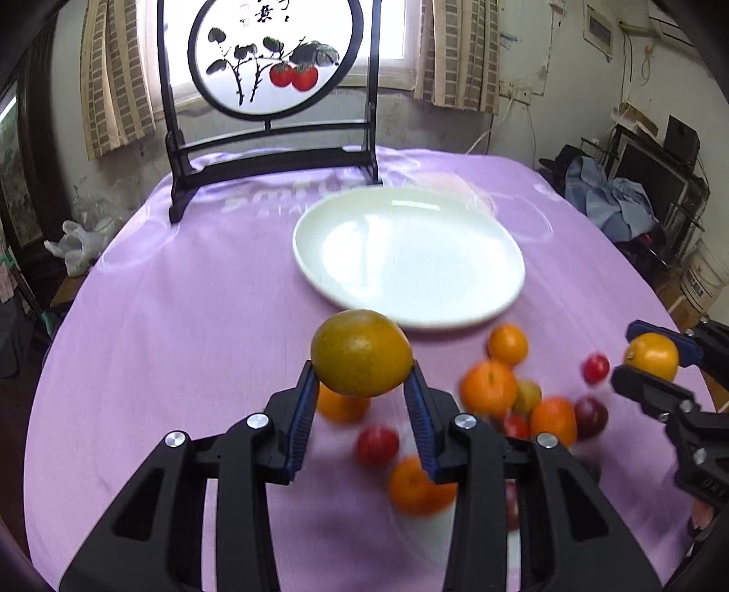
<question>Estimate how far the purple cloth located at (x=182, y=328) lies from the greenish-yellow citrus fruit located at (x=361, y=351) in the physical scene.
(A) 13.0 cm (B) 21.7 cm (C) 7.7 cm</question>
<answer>B</answer>
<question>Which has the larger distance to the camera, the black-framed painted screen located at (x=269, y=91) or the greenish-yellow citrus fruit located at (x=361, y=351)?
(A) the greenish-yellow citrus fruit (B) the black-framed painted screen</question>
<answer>B</answer>
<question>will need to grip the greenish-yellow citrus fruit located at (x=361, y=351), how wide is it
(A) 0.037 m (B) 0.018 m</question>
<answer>A</answer>
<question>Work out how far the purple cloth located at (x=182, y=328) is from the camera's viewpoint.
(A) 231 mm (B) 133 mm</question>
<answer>A</answer>
